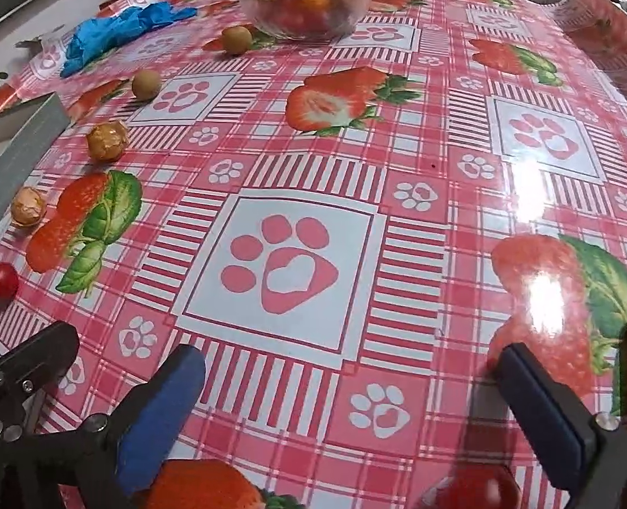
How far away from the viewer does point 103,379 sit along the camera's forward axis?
4.60 inches

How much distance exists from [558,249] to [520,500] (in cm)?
10.6

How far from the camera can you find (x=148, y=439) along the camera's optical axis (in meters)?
0.07

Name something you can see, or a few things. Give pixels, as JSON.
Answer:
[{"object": "glass bowl", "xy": [305, 3]}]

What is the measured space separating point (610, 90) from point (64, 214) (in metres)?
0.44

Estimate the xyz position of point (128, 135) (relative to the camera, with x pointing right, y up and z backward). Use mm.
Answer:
(-123, 76, -194)

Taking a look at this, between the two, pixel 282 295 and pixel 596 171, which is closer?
pixel 282 295

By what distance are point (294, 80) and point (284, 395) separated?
0.20m

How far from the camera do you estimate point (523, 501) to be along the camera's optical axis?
0.08 m

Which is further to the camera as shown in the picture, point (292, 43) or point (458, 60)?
point (292, 43)

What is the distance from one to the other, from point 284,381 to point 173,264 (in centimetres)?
7.2

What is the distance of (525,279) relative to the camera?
12.1cm

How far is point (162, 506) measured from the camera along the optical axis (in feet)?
0.28

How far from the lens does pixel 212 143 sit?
0.623ft

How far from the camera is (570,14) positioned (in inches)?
11.87

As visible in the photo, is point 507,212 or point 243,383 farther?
point 507,212

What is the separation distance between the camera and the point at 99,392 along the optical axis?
11.4cm

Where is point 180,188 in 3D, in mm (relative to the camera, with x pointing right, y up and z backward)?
(-70, 34, -171)
